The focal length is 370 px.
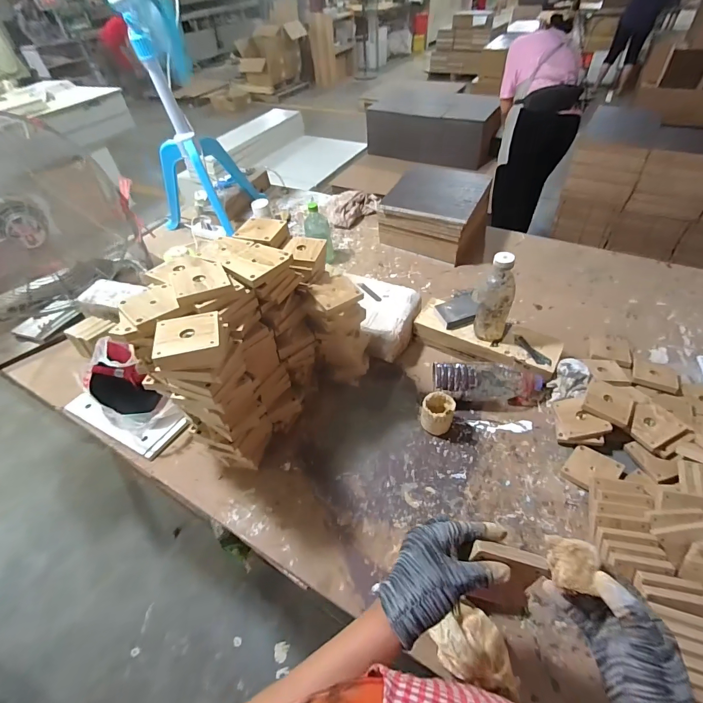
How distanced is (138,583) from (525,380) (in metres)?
1.496

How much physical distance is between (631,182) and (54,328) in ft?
7.744

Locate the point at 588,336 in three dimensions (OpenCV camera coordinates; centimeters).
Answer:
(61.7, -4.0, 96.0)

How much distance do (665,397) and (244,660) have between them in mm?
1431

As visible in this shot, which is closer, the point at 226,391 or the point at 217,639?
the point at 226,391

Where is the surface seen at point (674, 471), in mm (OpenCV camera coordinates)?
(589, 219, 671)

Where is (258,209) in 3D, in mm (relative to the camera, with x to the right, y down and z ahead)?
(-329, -506, 1310)

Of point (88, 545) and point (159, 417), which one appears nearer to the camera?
point (159, 417)

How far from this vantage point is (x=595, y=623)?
1.223ft

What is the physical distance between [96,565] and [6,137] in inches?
61.09

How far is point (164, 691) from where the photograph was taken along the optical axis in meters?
1.125

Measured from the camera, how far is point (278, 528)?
66.2cm

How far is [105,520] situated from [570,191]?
2617 millimetres

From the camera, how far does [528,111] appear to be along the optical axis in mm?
1795

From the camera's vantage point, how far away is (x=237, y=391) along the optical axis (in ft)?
1.950

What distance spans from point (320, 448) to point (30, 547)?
147.7cm

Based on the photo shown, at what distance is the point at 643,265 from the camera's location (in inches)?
44.02

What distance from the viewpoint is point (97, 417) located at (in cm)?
83.7

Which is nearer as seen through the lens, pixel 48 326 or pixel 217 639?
pixel 48 326

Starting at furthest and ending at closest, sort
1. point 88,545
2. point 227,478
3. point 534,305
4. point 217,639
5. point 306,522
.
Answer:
1. point 88,545
2. point 217,639
3. point 534,305
4. point 227,478
5. point 306,522

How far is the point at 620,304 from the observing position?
1.028 meters

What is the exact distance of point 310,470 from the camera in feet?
2.438

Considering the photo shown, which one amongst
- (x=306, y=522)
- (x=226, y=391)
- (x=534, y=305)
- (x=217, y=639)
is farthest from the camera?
(x=217, y=639)
